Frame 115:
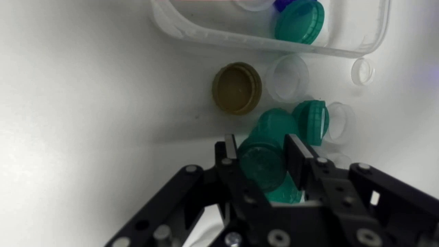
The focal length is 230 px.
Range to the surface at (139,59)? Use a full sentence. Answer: In camera coordinates, the surface at (139,59) has a depth of 6.0 in.
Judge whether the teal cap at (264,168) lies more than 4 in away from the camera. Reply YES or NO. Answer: YES.
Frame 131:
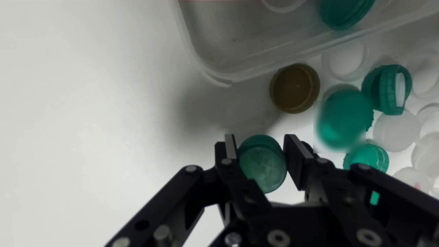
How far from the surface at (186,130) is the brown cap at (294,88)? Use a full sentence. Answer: In the real scene, the brown cap at (294,88) and the surface at (186,130) are separated by 3.7 in, point to point.
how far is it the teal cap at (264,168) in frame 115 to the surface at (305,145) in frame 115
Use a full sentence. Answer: The direct distance between the teal cap at (264,168) in frame 115 and the surface at (305,145) in frame 115 works out to 1.2 in.
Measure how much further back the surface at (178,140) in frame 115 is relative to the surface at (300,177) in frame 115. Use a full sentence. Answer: Relative to the surface at (300,177) in frame 115, the surface at (178,140) in frame 115 is further back by 1.4 in.
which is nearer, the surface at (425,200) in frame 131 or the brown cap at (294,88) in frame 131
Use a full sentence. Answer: The surface at (425,200) in frame 131 and the brown cap at (294,88) in frame 131 differ in depth, and the closer of them is the surface at (425,200) in frame 131.
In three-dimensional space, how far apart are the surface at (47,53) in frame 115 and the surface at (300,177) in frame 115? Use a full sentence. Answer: The vector from the surface at (47,53) in frame 115 to the surface at (300,177) in frame 115 has a length of 6.3 in.
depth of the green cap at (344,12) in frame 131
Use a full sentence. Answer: The camera sees the green cap at (344,12) in frame 131 at a depth of 6.9 in.
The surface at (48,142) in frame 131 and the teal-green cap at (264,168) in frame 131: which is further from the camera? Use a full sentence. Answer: Of the surface at (48,142) in frame 131 and the teal-green cap at (264,168) in frame 131, the camera is farther from the surface at (48,142) in frame 131.
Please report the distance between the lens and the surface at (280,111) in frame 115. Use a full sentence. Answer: Seen from the camera, the surface at (280,111) in frame 115 lies at a depth of 7.8 in.
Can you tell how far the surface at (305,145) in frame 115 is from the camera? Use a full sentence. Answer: Measured from the camera, the surface at (305,145) in frame 115 is 5.9 in away.
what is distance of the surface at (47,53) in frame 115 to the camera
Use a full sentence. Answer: The camera sees the surface at (47,53) in frame 115 at a depth of 5.2 in.
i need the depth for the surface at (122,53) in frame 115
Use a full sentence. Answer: Measured from the camera, the surface at (122,53) in frame 115 is 5.8 in away.
